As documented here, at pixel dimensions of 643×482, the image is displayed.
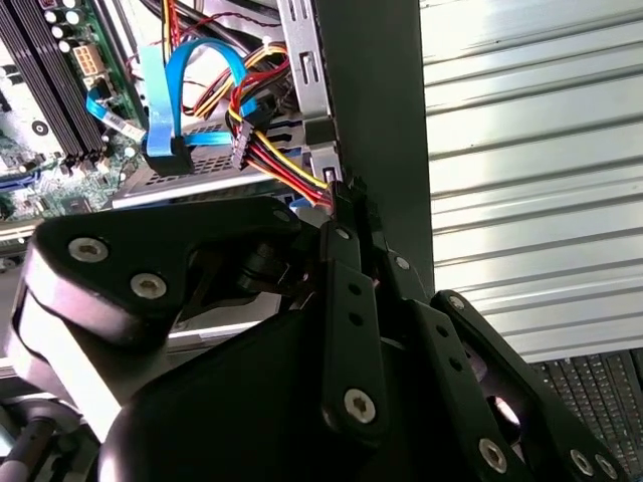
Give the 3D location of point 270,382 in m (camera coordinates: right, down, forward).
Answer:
(-0.009, 0.025, 0.070)

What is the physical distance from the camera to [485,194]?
0.370 metres

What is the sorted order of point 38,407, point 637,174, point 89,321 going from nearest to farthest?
point 89,321, point 637,174, point 38,407

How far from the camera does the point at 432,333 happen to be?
91 millimetres

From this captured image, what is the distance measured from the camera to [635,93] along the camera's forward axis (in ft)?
1.049

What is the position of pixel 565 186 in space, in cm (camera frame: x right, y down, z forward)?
(22.7, -4.9, 36.6)

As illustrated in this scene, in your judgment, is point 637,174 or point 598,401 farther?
point 598,401

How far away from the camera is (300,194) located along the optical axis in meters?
0.190

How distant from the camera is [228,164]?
0.727 feet

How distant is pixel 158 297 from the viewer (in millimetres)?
72

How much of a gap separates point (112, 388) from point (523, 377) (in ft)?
0.297

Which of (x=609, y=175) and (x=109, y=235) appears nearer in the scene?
(x=109, y=235)

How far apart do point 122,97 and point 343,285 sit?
0.286 meters

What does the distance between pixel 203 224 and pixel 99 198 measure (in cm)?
30.1

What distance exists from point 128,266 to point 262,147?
0.114m

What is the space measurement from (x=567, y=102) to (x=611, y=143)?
6.1cm

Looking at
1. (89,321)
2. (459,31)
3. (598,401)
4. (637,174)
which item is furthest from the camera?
(598,401)

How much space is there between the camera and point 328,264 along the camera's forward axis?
10.4 cm

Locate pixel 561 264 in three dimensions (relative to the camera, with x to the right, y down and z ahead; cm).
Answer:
(25.3, 2.7, 41.4)

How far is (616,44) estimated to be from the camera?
0.300 m

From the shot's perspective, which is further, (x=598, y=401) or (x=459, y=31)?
(x=598, y=401)

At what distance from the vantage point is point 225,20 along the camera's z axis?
282 mm

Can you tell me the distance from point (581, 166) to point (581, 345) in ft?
0.812
